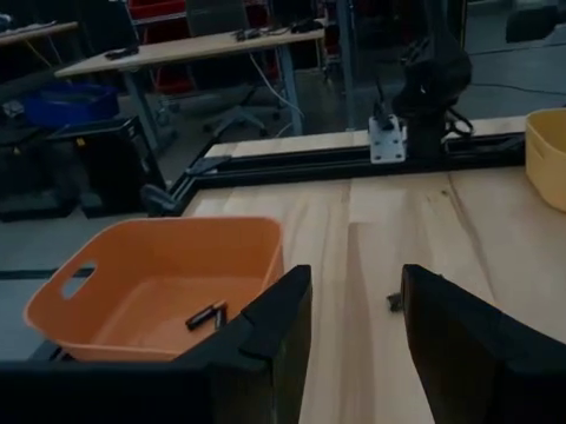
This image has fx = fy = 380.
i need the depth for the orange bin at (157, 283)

The orange bin at (157, 283) sits about 0.443 m away.

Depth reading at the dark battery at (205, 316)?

The dark battery at (205, 316) sits about 0.379 m away.

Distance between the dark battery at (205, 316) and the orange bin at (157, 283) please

About 0.094 m apart.

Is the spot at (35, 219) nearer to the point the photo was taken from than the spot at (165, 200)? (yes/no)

no

